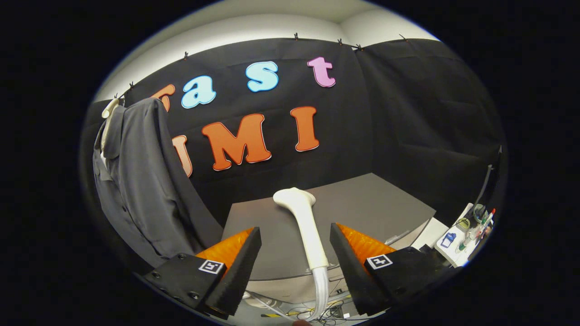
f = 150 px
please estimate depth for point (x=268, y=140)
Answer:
89.7 cm
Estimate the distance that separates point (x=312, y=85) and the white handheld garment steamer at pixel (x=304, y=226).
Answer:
97.7 cm
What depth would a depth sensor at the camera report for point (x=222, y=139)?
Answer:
80.2 cm
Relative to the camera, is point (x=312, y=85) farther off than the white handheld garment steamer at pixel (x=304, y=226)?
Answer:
yes
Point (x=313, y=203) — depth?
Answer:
40.6 cm
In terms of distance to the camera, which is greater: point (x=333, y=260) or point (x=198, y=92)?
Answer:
point (x=198, y=92)
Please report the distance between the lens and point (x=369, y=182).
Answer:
47.3 cm
